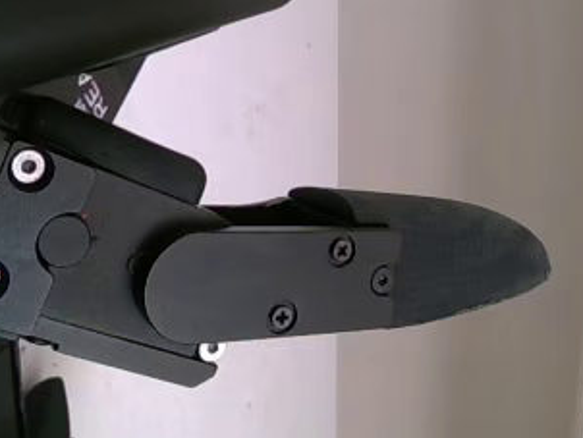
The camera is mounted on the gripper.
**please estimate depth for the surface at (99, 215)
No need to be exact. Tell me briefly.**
Around 8 cm.

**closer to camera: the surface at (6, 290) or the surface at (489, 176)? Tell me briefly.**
The surface at (6, 290) is in front.

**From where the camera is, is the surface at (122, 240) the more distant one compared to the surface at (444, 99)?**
no

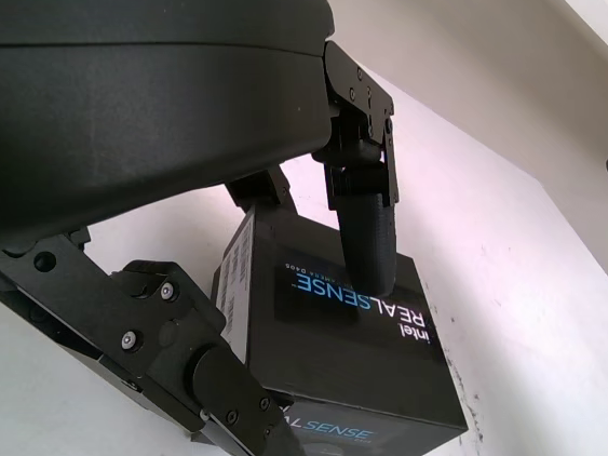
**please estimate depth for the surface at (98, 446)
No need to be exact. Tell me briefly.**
Around 14 cm.

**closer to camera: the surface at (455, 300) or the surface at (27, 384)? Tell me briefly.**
The surface at (27, 384) is in front.

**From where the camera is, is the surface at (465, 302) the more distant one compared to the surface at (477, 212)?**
no

